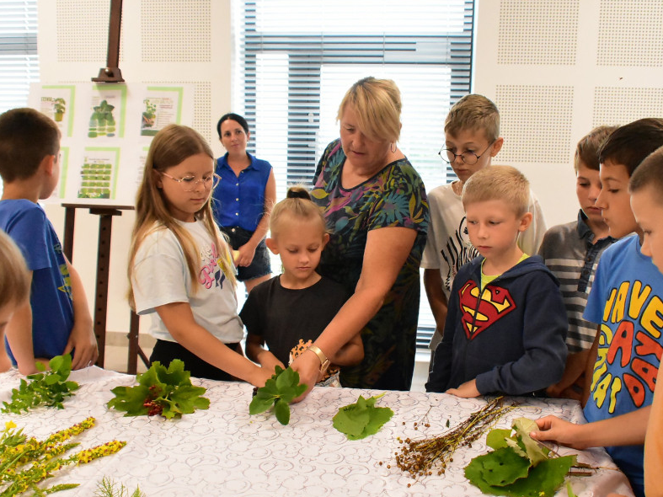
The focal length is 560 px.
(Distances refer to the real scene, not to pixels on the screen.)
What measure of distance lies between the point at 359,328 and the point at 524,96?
9.30 ft

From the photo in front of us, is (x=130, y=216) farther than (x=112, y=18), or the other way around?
(x=130, y=216)

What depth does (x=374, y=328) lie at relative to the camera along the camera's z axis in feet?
6.59

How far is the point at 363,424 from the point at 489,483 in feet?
1.18

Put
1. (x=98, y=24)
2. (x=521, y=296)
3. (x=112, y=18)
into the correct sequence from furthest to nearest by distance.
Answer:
(x=98, y=24), (x=112, y=18), (x=521, y=296)

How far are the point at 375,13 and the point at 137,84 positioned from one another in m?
2.07

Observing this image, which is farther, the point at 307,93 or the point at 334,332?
the point at 307,93

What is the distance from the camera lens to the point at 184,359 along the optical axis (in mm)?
1910

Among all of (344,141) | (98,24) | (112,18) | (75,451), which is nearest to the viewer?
(75,451)

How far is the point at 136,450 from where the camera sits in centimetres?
130

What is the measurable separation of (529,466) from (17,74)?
5.51 m

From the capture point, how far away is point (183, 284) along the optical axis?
1787mm

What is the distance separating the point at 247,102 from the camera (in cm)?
476

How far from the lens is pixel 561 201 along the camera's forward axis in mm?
3986

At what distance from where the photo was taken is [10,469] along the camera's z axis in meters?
1.14

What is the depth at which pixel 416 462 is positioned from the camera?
1.20 m

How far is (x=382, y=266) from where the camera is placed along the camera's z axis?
1823 millimetres

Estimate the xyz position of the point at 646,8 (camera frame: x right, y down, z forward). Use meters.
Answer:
(2.16, -1.64, 3.74)

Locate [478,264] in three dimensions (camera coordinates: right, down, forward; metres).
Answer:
(0.49, 0.05, 1.85)

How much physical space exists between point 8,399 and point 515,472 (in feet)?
4.27

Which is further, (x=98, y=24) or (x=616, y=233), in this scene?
(x=98, y=24)

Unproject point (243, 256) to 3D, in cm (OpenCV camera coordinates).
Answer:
(-65, 6, 420)

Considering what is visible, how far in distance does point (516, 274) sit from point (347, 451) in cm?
75
